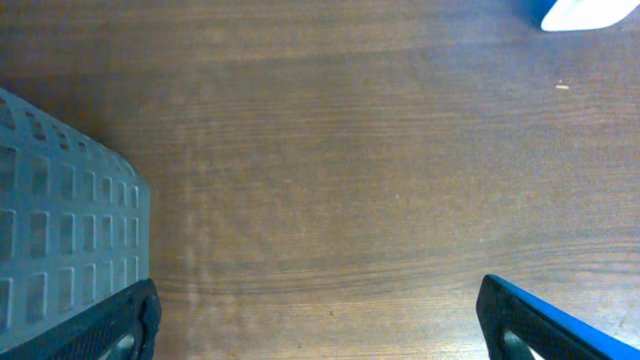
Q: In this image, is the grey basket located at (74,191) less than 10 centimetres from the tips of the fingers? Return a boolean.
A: False
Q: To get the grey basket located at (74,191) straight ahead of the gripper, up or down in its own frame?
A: Down
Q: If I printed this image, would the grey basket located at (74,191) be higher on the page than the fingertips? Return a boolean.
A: True
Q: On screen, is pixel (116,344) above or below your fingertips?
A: Below
